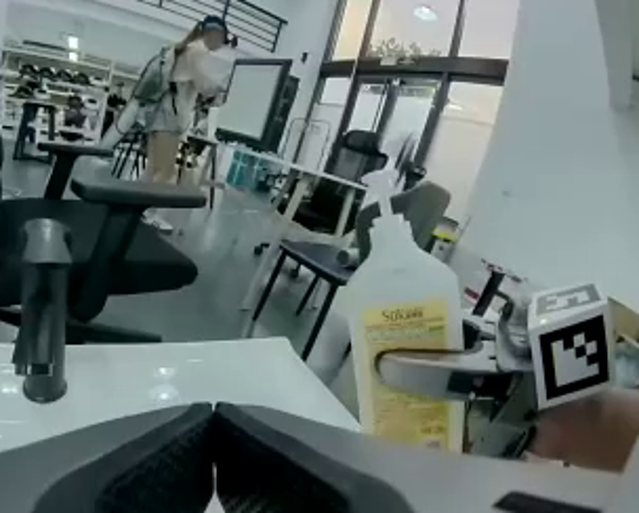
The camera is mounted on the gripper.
how far is the spot at (125,209) from the spot at (490,278) in real life
1) 6.1 ft
2) 3.5 ft
3) 10.9 ft
4) 2.0 ft
Answer: 2)
How far does the spot at (9,83) lie from the point of view of this shot?
1) 9.5 ft
2) 5.2 ft
3) 2.9 ft
Answer: 1)
Estimate how far from the lens the spot at (118,11) is.
1) 17.6 ft
2) 11.5 ft
Answer: 2)
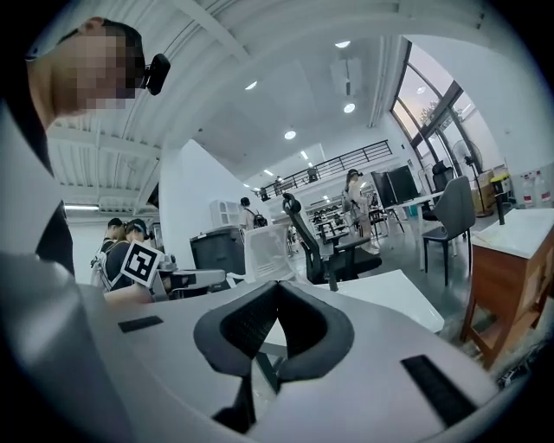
how far is the spot at (292,188) from the spot at (363,112) in real life
1) 16.7 ft
2) 8.7 ft
Answer: 1)
How far does the spot at (214,169) lie from the point of view of this shot?
1) 10.5 ft
2) 21.1 ft
Answer: 1)
Estimate how far from the lens the spot at (277,102) is.
1) 26.7 ft
2) 13.4 ft
3) 6.7 ft
4) 3.4 ft
Answer: 2)
